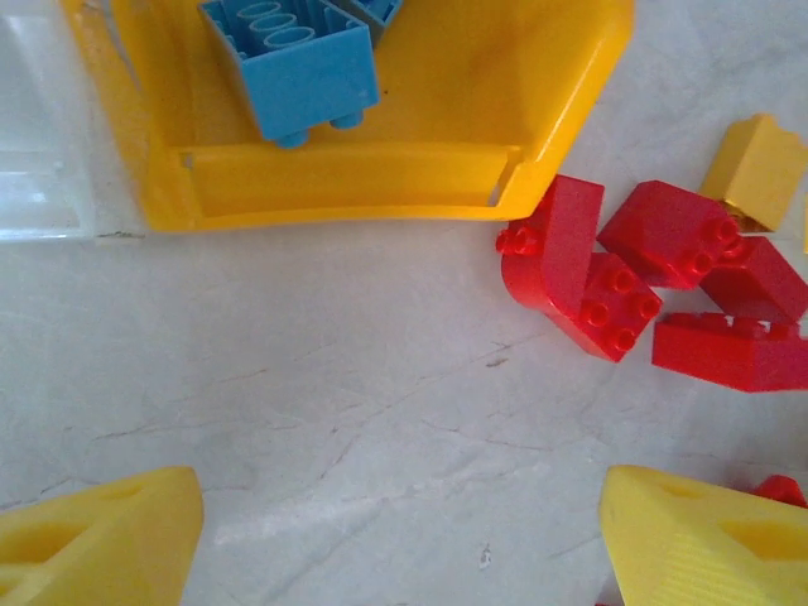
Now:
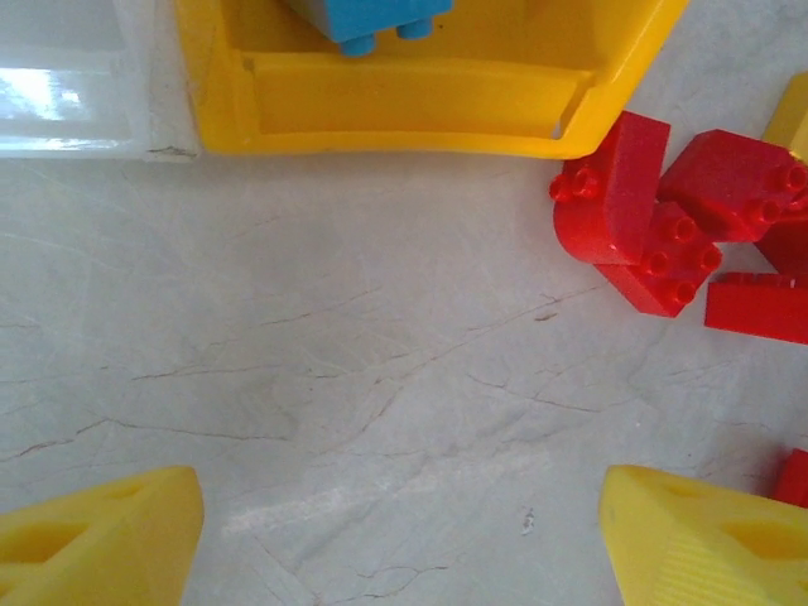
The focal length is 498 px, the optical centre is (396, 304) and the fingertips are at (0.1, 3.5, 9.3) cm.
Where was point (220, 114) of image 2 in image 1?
[162, 203]
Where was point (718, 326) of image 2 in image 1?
[665, 364]
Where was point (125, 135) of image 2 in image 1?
[73, 225]
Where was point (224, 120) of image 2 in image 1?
[166, 208]
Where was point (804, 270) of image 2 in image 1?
[744, 310]
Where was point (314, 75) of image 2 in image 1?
[253, 164]
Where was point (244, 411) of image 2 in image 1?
[205, 464]
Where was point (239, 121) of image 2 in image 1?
[181, 208]
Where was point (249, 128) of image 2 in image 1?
[192, 213]
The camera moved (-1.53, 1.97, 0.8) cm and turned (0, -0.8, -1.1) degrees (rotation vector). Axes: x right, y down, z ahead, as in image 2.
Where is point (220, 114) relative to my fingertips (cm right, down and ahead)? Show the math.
Same point in image 1: (162, 203)
Lens distortion: small
Without the rotation = (162, 203) rotated by (0, 0.8, 1.1) degrees = (172, 199)
Parallax in y = 199 - 114 = 85 px
Pixels from centre = 199 - 304 = -105 px
Depth = (focal length × move down - pixels from centre × move ahead) / parallax = (498 × 1.97 - (-105) × 0.8) / 85 = (981.06 - (-84)) / 85 = 1065.06 / 85 = 12.5 cm
Right of the camera = (x - centre x) × depth / focal length = (220 - 396) × 12.5 / 498 = -4.4 cm
Down from the camera = (y - centre y) × depth / focal length = (114 - 304) × 12.5 / 498 = -4.8 cm
Offset = (right, down, depth) - fingertips = (-4.4, -4.8, 12.5) - (0.1, 3.5, 9.3) = (-4.5, -8.3, 3.2) cm
If I closed now, would that point be between the fingertips? no
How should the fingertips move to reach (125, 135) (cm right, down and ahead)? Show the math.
Same point in image 1: (73, 225)
Lens distortion: small
Without the rotation = (73, 225) rotated by (0, 0.8, 1.1) degrees = (84, 220)
Parallax in y = 220 - 135 = 85 px
Pixels from centre = 220 - 304 = -84 px
Depth = (focal length × move down - pixels from centre × move ahead) / parallax = (498 × 1.97 - (-84) × 0.8) / 85 = (981.06 - (-67.2)) / 85 = 1048.26 / 85 = 12.3 cm
Right of the camera = (x - centre x) × depth / focal length = (125 - 396) × 12.3 / 498 = -6.7 cm
Down from the camera = (y - centre y) × depth / focal length = (135 - 304) × 12.3 / 498 = -4.2 cm
Offset = (right, down, depth) - fingertips = (-6.7, -4.2, 12.3) - (0.1, 3.5, 9.3) = (-6.8, -7.7, 3.0) cm
If I closed now, would that point be between the fingertips? no
